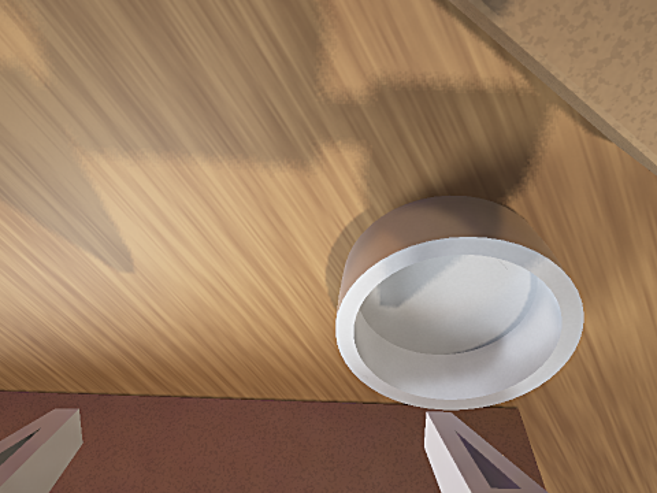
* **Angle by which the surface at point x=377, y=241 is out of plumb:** 2 degrees
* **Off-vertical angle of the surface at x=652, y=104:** 90 degrees
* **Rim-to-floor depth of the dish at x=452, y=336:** 16 mm
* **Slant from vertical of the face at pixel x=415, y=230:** 1 degree
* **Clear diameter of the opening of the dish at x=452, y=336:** 50 mm
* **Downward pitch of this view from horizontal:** 56 degrees
